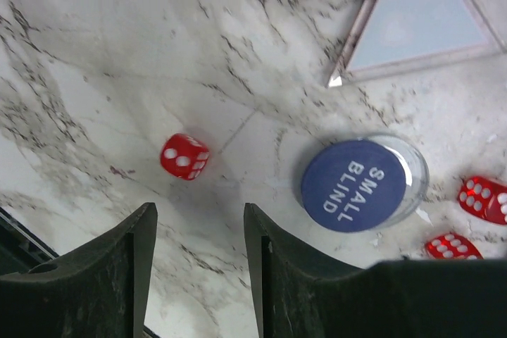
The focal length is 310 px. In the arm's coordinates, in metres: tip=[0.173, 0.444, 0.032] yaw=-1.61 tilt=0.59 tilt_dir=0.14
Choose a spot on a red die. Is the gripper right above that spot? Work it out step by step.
Red die: pixel (184, 153)
Spot straight below the gripper: (206, 195)
Offset right in the image: about -0.008 m
Offset up in the image: about 0.027 m
Image right, in the arm's axes = (cos(yaw), sin(yaw)) = (cos(-1.61), sin(-1.61)) = (-0.039, -0.999)
Image up, in the arm's axes = (-sin(yaw), cos(yaw)) = (0.999, -0.039)
Move = offset right * image right + offset up * image up = -0.008 * (-0.039, -0.999) + 0.027 * (0.999, -0.039) = (0.027, 0.007) m
Goal = tip + move = (0.173, 0.444) + (0.027, 0.007) = (0.200, 0.451) m
Distance to move = sqrt(0.027^2 + 0.007^2) = 0.028 m
Lined up (within 0.02 m)? 0.028 >= 0.02, so no
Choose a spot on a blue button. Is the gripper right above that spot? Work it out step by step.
Blue button: pixel (354, 175)
Spot straight below the gripper: (206, 195)
Offset right in the image: about 0.071 m
Offset up in the image: about 0.017 m
Image right, in the arm's axes = (cos(yaw), sin(yaw)) = (cos(-1.61), sin(-1.61)) = (-0.039, -0.999)
Image up, in the arm's axes = (-sin(yaw), cos(yaw)) = (0.999, -0.039)
Move = offset right * image right + offset up * image up = 0.071 * (-0.039, -0.999) + 0.017 * (0.999, -0.039) = (0.014, -0.072) m
Goal = tip + move = (0.173, 0.444) + (0.014, -0.072) = (0.187, 0.372) m
Distance to move = sqrt(0.014^2 + (-0.072)^2) = 0.073 m
Lined up (within 0.02 m)? 0.073 >= 0.02, so no
